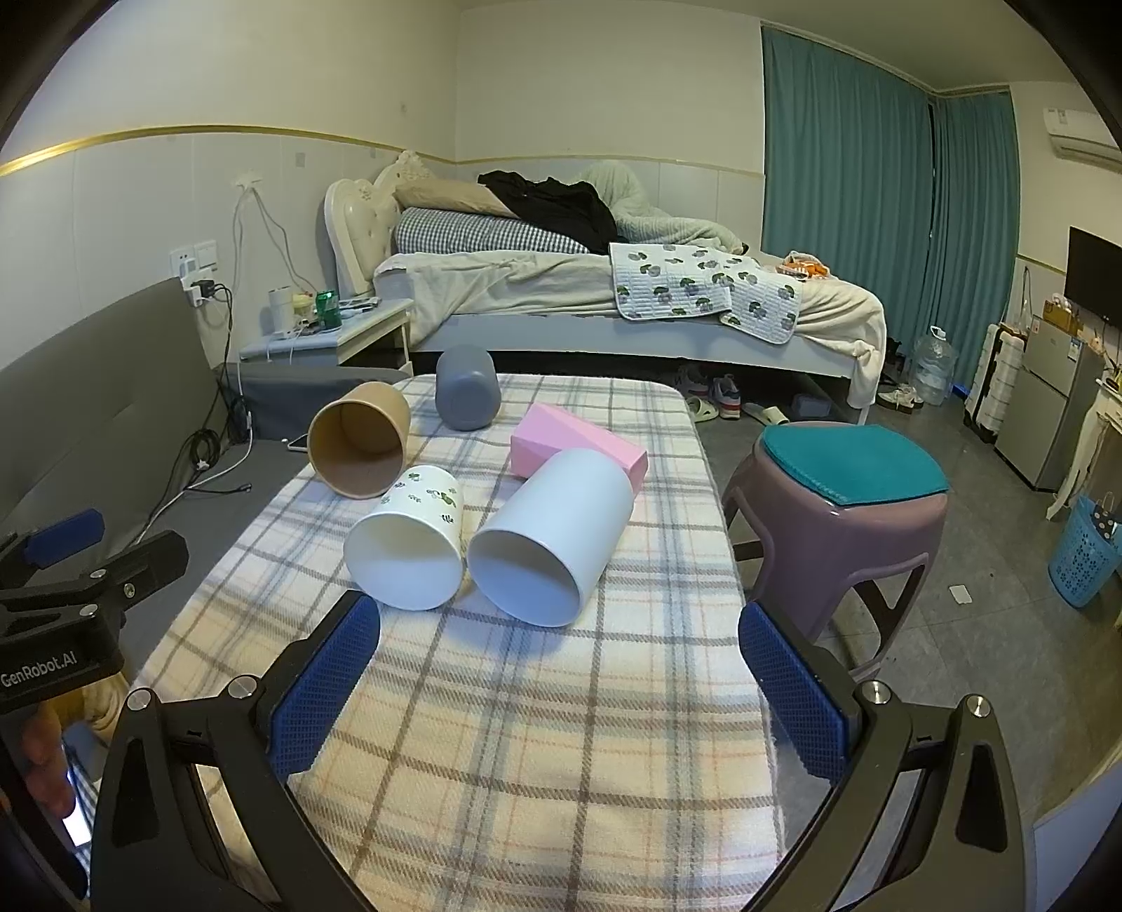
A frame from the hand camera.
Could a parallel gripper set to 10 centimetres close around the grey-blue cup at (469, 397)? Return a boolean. True
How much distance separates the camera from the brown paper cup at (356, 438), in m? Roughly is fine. Depth: 0.40 metres.
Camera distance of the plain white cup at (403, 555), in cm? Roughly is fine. That's 25 centimetres.
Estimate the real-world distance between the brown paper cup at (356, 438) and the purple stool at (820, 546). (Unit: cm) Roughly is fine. 51 centimetres
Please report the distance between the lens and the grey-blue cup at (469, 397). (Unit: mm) Approximately 428 millimetres.
